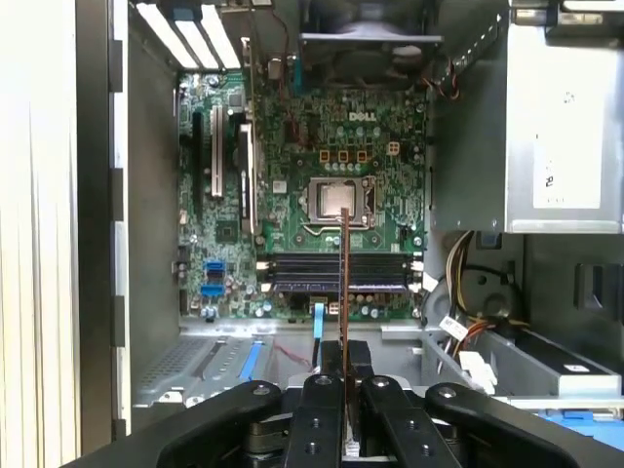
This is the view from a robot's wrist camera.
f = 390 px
Input: Looking at the picture, what's the actual width of the CPU socket at x=328, y=195 in cm?
Output: 4.7 cm.
Input: How long is the CPU socket at x=328, y=195 in actual size in cm?
Output: 7.1 cm.
